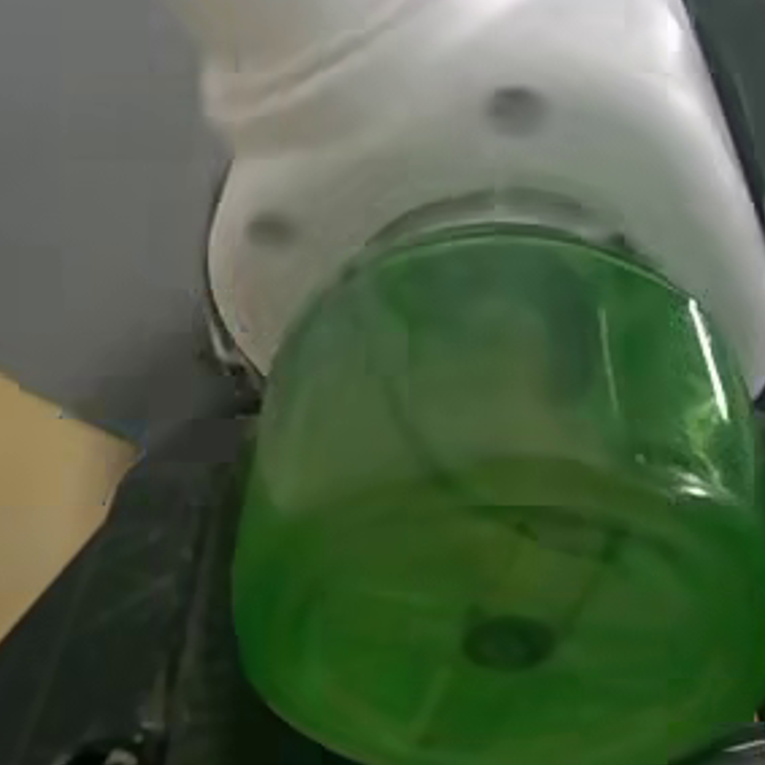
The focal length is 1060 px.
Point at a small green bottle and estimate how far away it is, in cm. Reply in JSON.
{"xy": [512, 571], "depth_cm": 7.1}
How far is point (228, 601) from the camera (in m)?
0.076
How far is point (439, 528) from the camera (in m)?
0.070
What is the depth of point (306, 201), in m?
0.100
